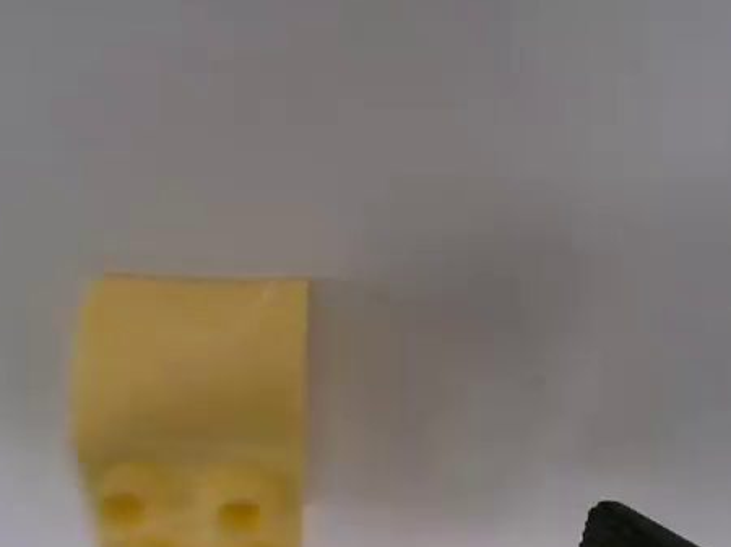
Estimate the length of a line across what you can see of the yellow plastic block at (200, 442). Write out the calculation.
Physical size ~ 3.1 cm
Edges: (75, 440), (304, 445)
Size in the image = sqrt((304 - 75)**2 + (445 - 440)**2) = 229 px
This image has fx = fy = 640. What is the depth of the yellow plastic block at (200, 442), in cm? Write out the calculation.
Depth = focal length * physical size / size in the image = 640 * 3.1 / 229 = 8.7 cm
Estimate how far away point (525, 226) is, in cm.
8.6
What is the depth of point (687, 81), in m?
0.075
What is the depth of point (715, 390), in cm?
9.8
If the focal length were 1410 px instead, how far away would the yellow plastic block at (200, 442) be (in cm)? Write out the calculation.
Depth = focal length * physical size / size in the image = 1410 * 3.1 / 229 = 19.1 cm
